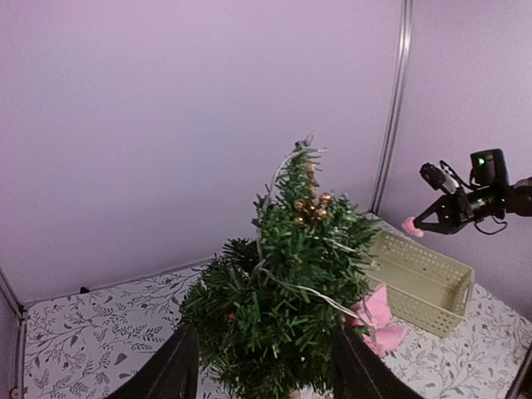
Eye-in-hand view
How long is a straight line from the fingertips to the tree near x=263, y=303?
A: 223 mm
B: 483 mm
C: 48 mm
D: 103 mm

D

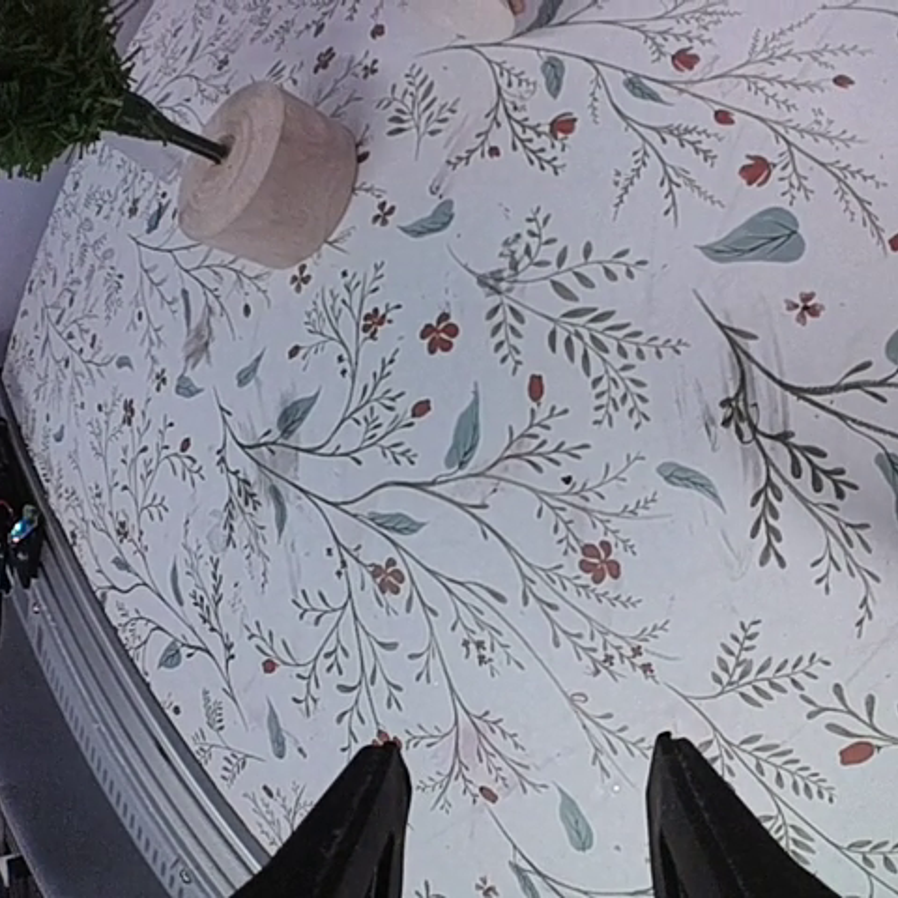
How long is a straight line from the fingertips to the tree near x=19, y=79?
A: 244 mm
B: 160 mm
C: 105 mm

A

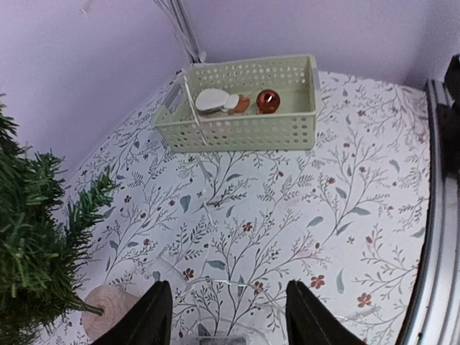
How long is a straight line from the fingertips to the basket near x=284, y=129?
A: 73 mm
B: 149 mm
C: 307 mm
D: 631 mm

C

